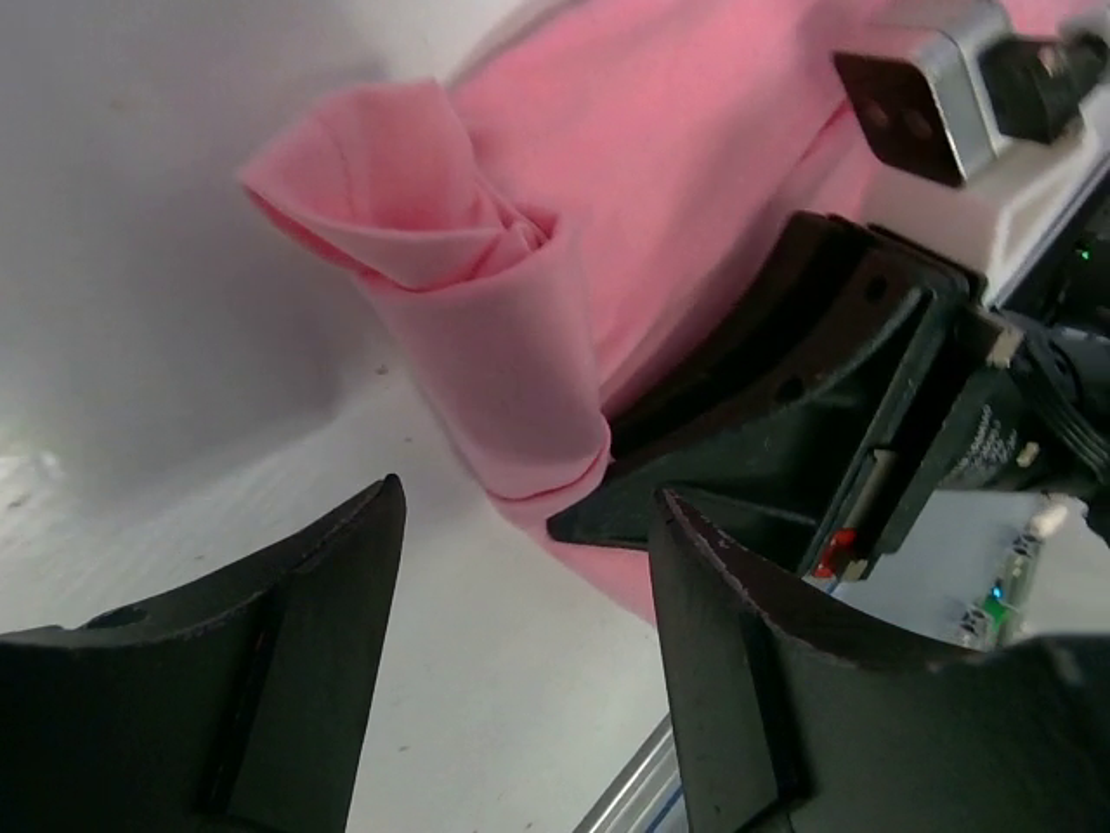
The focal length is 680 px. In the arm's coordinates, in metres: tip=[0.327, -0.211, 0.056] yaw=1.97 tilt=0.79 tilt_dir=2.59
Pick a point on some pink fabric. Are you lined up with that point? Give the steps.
Pink fabric: at (626, 190)
Spot straight below the gripper: (419, 425)
Gap right in the image ≈ 0.070 m
Gap up in the image ≈ 0.055 m
Image right, in the arm's axes = (cos(yaw), sin(yaw)) = (cos(1.97), sin(1.97)) = (-0.389, 0.921)
Image up, in the arm's axes = (-sin(yaw), cos(yaw)) = (-0.921, -0.389)
Move = gap right × image right + gap up × image up = 0.070 × (-0.389, 0.921) + 0.055 × (-0.921, -0.389) = (-0.078, 0.043) m
Target = tip + move = (0.327, -0.211) + (-0.078, 0.043) = (0.249, -0.168) m
Distance to move = √((-0.078)² + 0.043²) = 0.089 m
Lined up (within 0.02 m)? 0.089 ≥ 0.02, so no
